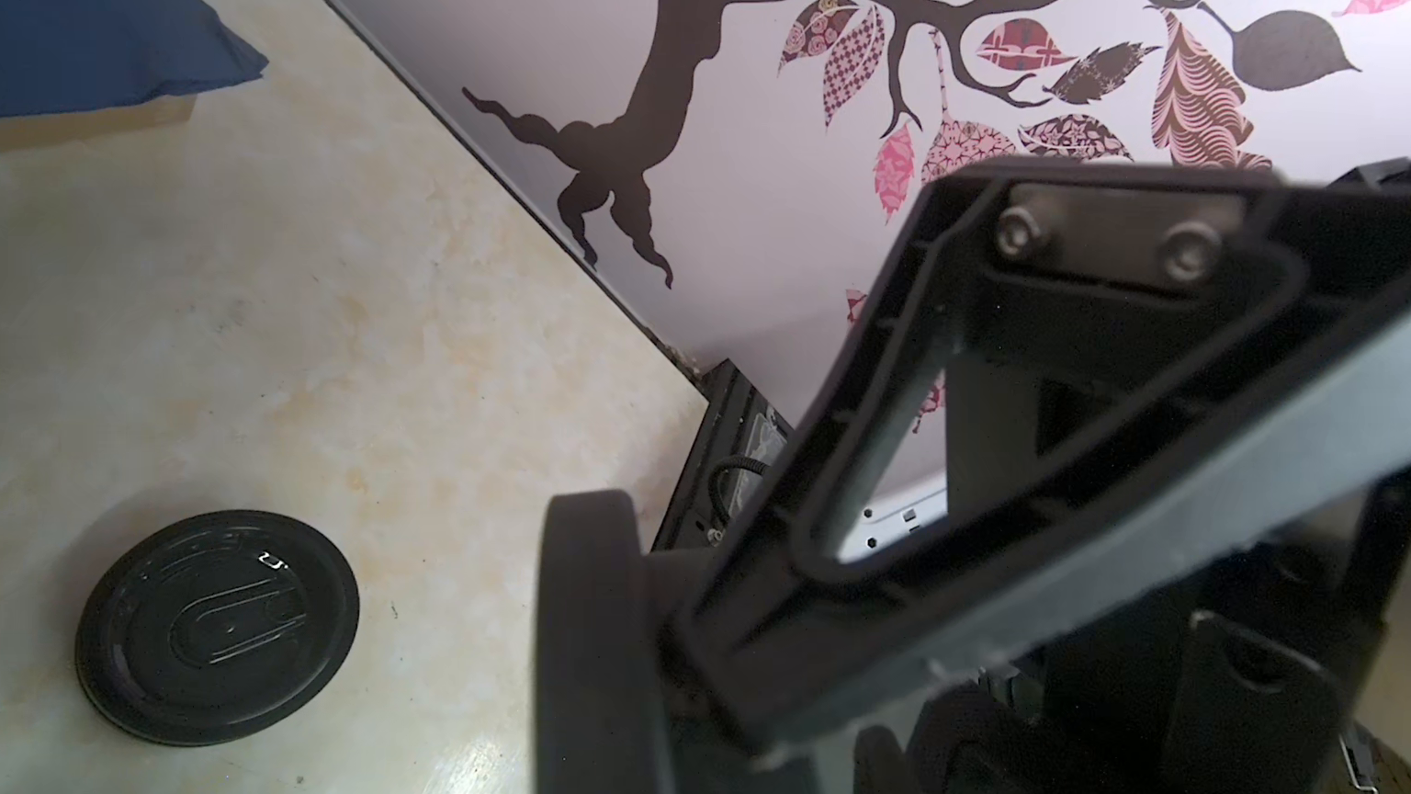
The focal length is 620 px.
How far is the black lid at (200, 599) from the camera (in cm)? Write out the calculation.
Physical size ≈ 8.8 cm
Edges: (163, 529), (268, 725)
Apparent size = √((268 - 163)² + (725 - 529)²) = 222 px
Distance from the camera = focal length × physical size / apparent size = 620 × 8.8 / 222 = 24.6 cm
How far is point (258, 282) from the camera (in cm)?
36.5
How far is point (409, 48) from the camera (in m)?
0.58
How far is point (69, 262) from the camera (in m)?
0.30
